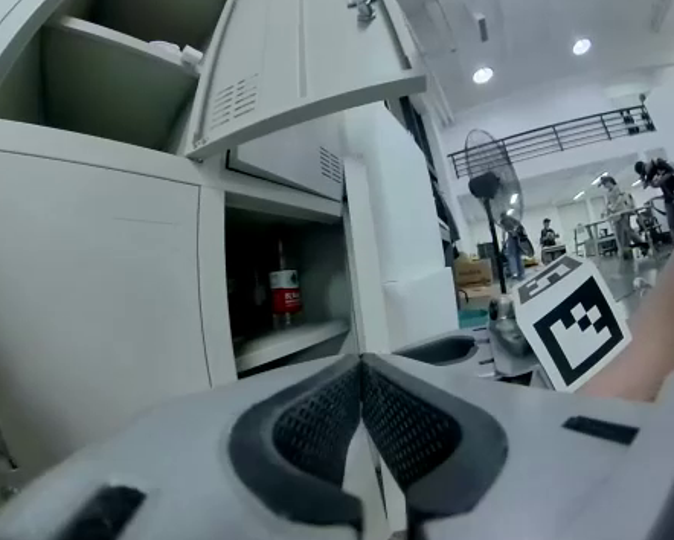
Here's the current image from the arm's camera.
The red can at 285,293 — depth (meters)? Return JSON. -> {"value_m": 0.484}
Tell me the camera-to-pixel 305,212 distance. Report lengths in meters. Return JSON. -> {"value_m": 0.370}
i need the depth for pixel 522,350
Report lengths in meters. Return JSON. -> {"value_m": 0.126}
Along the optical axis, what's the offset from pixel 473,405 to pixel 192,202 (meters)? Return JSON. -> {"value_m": 0.163}
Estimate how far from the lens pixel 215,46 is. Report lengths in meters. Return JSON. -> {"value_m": 0.226}
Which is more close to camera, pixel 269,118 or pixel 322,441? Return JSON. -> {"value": "pixel 322,441"}
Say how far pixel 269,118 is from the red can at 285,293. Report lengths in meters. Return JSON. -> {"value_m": 0.361}
